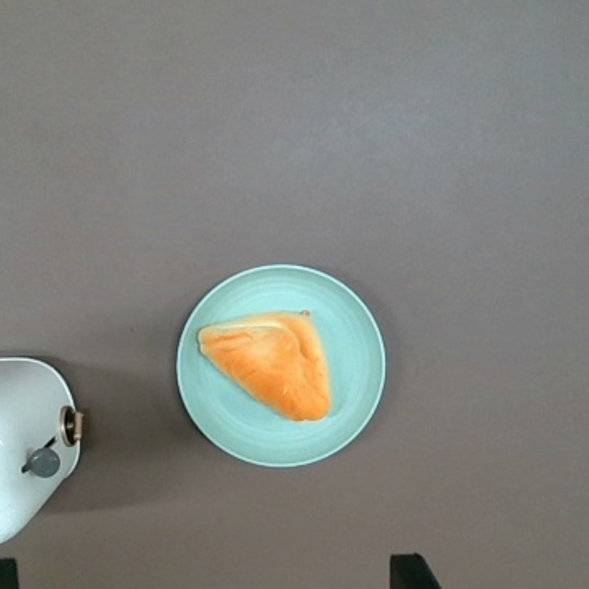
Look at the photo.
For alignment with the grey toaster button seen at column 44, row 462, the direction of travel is left.
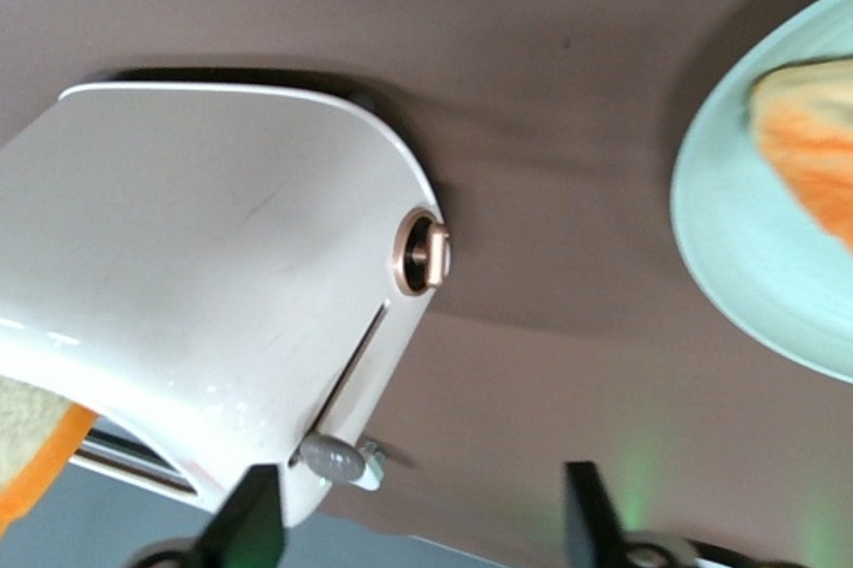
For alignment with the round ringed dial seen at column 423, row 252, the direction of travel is left.
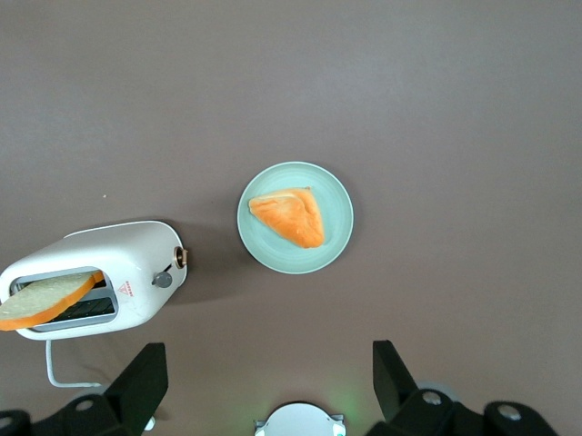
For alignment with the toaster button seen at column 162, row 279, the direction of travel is left.
